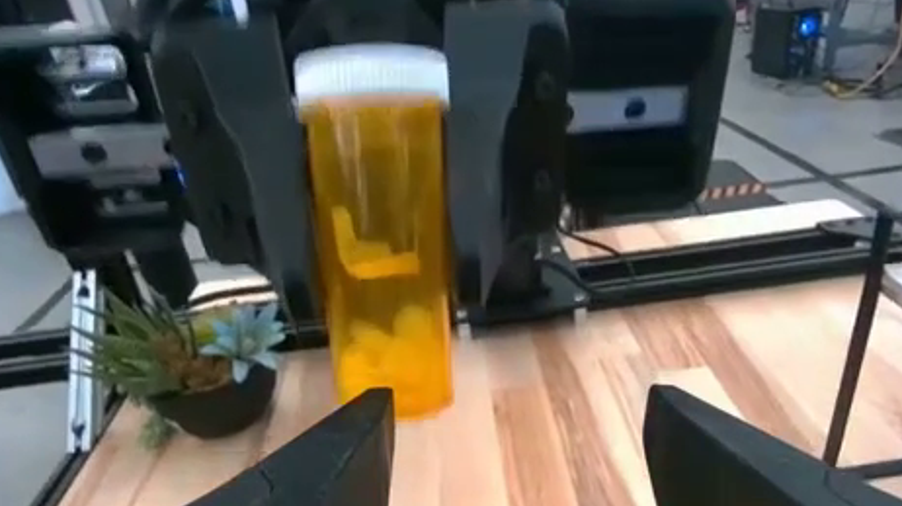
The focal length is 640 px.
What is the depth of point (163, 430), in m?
0.506
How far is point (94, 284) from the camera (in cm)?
53.1
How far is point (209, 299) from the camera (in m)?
0.682
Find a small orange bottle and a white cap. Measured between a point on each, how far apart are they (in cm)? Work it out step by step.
Small orange bottle: at (369, 86), depth ≈ 10.4 cm
White cap: at (327, 81), depth ≈ 10.3 cm
Gap across the image ≈ 0.7 cm
Depth gap = 10.4 − 10.3 = 0.1 cm
Total distance = √(gap across the image² + depth gap²) = √(0.7² + 0.1²) = 0.7 cm
